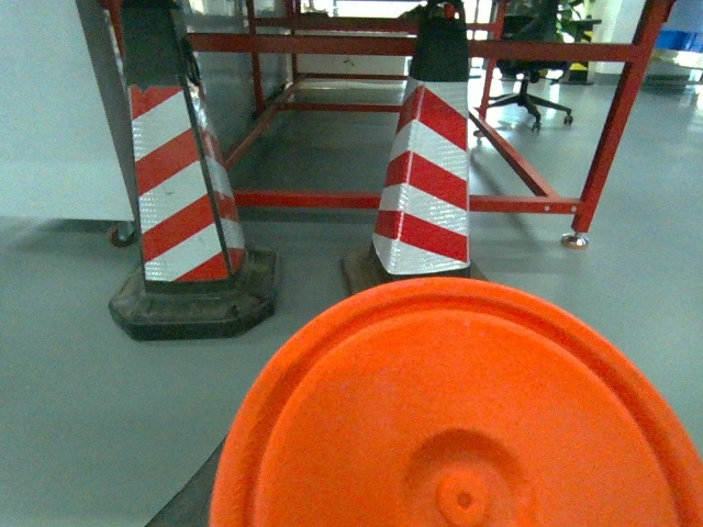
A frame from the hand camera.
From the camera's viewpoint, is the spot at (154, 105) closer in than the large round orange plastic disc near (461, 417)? Nope.
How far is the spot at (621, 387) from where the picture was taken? 7.5 cm.
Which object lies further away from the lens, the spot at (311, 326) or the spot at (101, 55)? The spot at (101, 55).
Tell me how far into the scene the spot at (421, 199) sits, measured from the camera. 97.3 cm.
